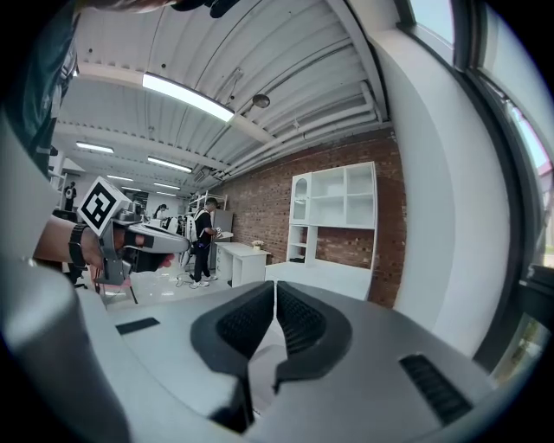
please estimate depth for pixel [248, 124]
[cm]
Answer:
183.5
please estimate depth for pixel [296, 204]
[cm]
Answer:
167.6
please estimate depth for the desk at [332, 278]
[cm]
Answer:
112.5
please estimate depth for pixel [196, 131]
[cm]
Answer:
208.7
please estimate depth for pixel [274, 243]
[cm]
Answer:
225.5
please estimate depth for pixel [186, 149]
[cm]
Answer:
266.8
